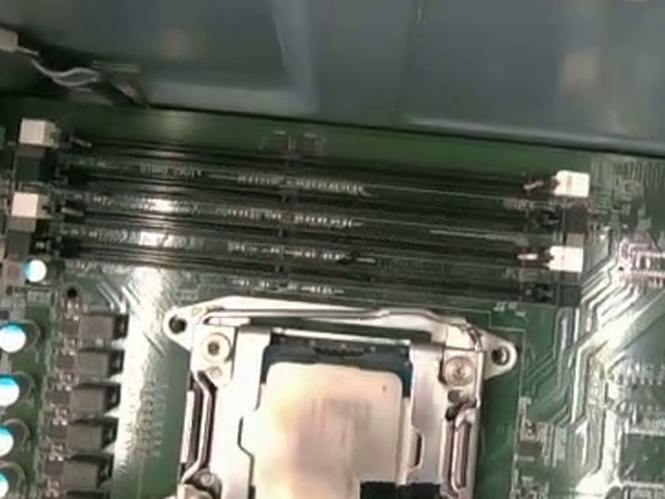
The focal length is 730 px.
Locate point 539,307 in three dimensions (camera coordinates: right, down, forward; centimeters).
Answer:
(6.1, 1.7, 21.1)

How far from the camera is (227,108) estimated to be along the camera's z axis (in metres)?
0.215

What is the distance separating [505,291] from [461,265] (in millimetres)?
14

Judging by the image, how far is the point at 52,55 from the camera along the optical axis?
189 millimetres

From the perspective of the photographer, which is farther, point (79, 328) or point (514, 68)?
point (79, 328)

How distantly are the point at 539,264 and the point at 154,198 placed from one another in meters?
0.112

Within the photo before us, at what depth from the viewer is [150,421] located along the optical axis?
210 millimetres

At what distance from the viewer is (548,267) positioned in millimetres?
201

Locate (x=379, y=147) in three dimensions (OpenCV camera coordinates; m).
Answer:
(0.014, -0.030, 0.212)

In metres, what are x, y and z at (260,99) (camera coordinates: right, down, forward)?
(-0.021, -0.043, 0.208)

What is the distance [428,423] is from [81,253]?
11.0 centimetres

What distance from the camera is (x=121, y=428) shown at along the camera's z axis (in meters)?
0.211

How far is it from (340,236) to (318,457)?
0.062m

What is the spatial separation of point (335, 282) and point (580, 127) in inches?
3.21

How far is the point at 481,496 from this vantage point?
0.685 feet

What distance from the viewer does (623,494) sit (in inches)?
8.20

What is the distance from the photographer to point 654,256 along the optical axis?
211 mm

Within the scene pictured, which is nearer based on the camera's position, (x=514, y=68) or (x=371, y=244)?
(x=514, y=68)

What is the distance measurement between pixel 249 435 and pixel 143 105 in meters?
0.101

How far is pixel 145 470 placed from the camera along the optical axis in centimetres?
21.0
